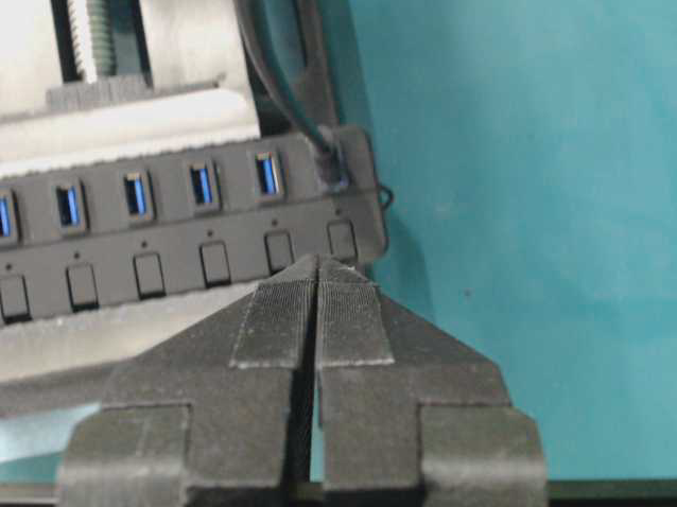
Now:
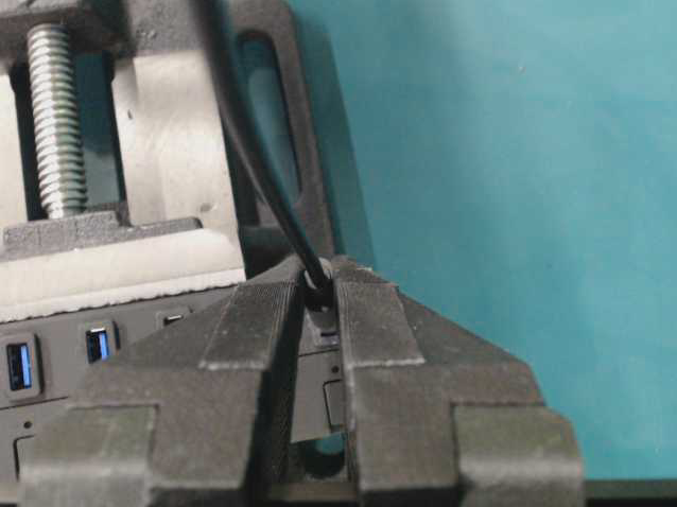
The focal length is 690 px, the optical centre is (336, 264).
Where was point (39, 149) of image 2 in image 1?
[72, 19]
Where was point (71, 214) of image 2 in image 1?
[104, 78]
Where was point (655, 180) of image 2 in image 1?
[631, 60]
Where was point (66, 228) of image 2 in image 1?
[101, 90]
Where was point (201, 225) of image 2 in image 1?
[218, 86]
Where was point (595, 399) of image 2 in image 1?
[564, 255]
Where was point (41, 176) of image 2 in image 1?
[75, 44]
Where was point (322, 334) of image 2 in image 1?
[325, 182]
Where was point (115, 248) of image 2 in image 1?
[145, 107]
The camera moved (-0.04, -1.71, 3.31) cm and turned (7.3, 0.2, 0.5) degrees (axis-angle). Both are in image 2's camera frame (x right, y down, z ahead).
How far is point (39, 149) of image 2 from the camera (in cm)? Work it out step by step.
In image 1: (72, 19)
Lens distortion: small
Corrected for the turn = (72, 19) rotated by (-7.3, -0.2, -0.5) degrees = (77, 116)
Disparity in x = 77 − 39 = 38 px
Pixels from centre = 77 − 336 = -259 px
Depth = (focal length × move right − pixels from centre × move ahead) ÷ disparity = (690 × (-0.04) − (-259) × 3.31) ÷ 38 = (-27.6 − (-857.29)) ÷ 38 = 829.69 ÷ 38 = 21.8 cm
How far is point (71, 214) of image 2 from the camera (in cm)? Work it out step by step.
In image 1: (104, 78)
Lens distortion: small
Corrected for the turn = (104, 78) rotated by (-7.3, -0.2, -0.5) degrees = (106, 171)
Disparity in y = 171 − 214 = -43 px
Pixels from centre = 171 − 264 = -93 px
Depth = (focal length × move down − pixels from centre × move ahead) ÷ disparity = (690 × (-1.71) − (-93) × 3.31) ÷ (-43) = (-1179.9 − (-307.83)) ÷ (-43) = -872.07 ÷ (-43) = 20.3 cm
